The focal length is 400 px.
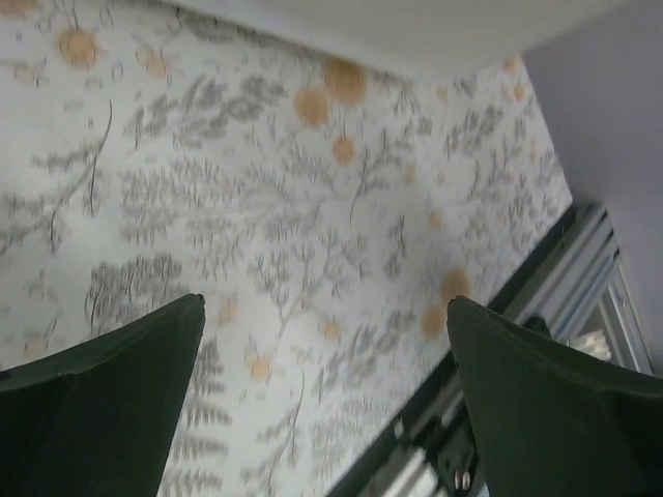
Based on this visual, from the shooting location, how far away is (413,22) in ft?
0.832

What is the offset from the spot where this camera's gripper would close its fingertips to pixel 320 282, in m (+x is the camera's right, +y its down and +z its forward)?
(-0.006, 0.001, 0.140)

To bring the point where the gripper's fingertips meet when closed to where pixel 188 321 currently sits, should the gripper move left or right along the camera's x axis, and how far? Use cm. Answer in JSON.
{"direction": "left", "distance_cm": 4.5}

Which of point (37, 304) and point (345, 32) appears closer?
point (37, 304)

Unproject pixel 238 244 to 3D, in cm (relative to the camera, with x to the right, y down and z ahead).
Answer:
(-6.0, -0.6, 25.7)

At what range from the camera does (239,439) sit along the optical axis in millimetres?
252

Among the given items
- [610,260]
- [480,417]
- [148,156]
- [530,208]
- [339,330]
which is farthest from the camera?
[610,260]

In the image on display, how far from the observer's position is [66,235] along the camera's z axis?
0.206m

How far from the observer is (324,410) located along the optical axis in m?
0.287

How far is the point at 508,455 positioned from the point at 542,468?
0.016 meters

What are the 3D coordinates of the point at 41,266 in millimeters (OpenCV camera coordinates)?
(-147, 6, 200)

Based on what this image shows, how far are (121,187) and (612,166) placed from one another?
53.9 centimetres

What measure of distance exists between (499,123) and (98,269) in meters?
0.384

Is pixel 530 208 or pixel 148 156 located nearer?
pixel 148 156

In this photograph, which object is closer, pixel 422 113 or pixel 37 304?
pixel 37 304

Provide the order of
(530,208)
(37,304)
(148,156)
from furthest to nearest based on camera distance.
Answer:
(530,208), (148,156), (37,304)

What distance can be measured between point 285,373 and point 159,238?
11.9 centimetres

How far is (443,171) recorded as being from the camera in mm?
363

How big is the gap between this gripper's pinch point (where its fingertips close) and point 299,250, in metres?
0.135

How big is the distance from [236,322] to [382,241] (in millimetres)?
132

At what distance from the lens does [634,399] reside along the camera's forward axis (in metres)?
0.059

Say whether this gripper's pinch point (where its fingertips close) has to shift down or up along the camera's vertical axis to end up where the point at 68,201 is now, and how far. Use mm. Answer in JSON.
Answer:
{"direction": "up", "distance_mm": 46}

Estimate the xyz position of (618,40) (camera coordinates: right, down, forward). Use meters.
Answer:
(0.295, -0.221, 0.413)

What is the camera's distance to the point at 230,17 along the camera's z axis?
0.233m

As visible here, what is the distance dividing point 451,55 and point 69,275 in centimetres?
28.5

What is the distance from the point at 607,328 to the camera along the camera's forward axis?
1.800 ft

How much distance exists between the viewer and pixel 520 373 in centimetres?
9.3
